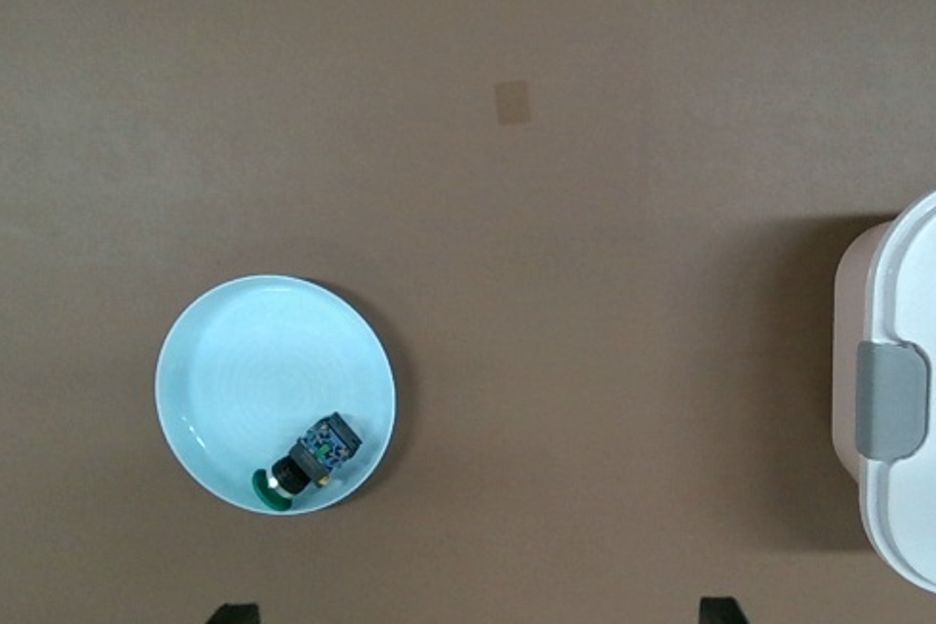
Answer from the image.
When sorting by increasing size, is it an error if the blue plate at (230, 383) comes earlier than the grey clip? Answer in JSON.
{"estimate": "yes"}
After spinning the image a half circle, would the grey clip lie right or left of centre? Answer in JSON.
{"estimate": "left"}
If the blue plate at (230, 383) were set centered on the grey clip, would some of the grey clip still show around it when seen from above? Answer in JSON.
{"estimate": "no"}
